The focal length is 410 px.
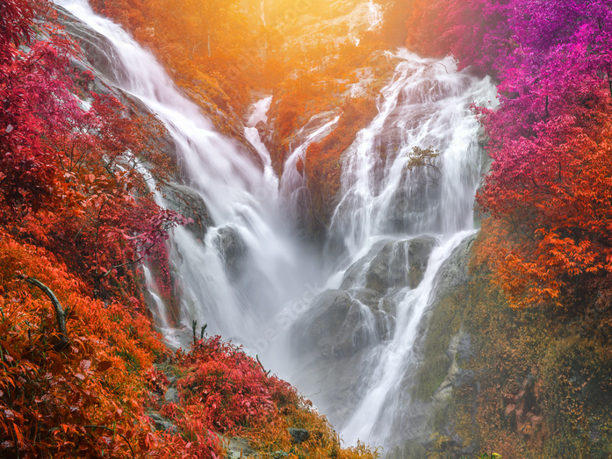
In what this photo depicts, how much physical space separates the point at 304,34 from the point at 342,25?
13.8 feet

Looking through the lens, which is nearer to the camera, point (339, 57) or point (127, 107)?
point (127, 107)

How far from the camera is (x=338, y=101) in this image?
82.4 ft

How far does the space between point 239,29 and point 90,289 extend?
34.9 metres

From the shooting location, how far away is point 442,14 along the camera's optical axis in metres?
24.9

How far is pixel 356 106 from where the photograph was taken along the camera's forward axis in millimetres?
22620

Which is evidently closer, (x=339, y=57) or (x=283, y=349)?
(x=283, y=349)

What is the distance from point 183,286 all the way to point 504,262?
9579 millimetres

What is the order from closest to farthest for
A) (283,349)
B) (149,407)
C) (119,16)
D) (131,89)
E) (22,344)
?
(22,344) → (149,407) → (283,349) → (131,89) → (119,16)

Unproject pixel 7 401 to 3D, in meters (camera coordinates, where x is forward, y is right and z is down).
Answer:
(2.69, -1.91, 1.10)

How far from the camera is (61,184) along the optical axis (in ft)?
11.7

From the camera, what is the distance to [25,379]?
2.85 metres

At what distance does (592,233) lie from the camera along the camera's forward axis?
7836 millimetres

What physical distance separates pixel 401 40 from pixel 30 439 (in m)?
33.9

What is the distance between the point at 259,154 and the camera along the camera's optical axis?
26.0 m

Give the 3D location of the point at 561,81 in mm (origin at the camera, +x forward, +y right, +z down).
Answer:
(8553, 5525, -3208)

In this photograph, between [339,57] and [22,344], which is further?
[339,57]

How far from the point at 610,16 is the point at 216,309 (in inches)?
547

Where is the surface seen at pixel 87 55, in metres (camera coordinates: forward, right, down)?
(20.29, -10.86, -8.67)

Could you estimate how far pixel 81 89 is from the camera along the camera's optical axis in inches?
601

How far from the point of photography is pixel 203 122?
965 inches

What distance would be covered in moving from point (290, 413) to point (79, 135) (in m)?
6.86

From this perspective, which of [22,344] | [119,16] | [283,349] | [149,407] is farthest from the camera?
[119,16]
